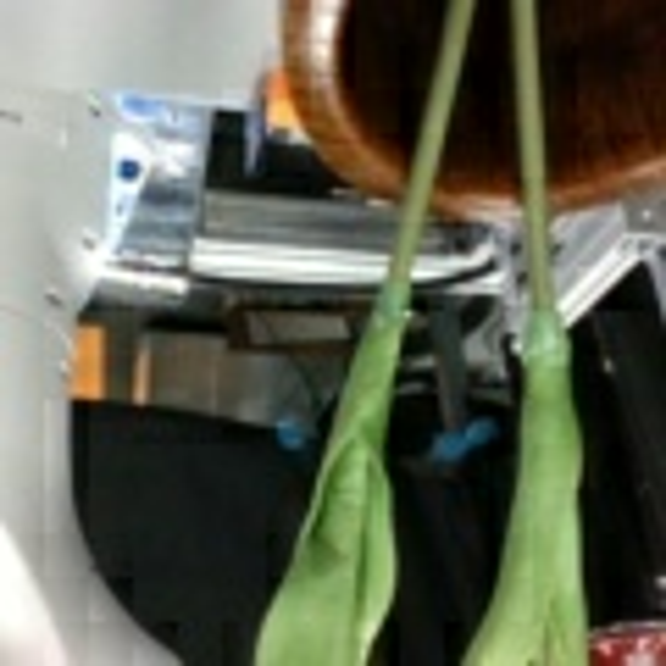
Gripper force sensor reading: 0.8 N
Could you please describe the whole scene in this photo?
Two long green pieces that look like plant stems with leaves run up the photo, passing in front of a brown, round-rimmed object with a dark inside. Behind them is a cluttered, blurry background with a large black shape, some silvery surfaces and a few orange patches. A pale grey surface fills the left side, and a bit of something red and white shows in the bottom right corner.
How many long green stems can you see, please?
There are two long green stems.
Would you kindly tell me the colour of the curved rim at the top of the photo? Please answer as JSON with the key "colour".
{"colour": "brown"}
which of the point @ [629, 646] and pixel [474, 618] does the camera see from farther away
the point @ [629, 646]
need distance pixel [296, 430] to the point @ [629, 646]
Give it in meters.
0.84 meters
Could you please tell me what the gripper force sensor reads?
It reads 0.8 N.
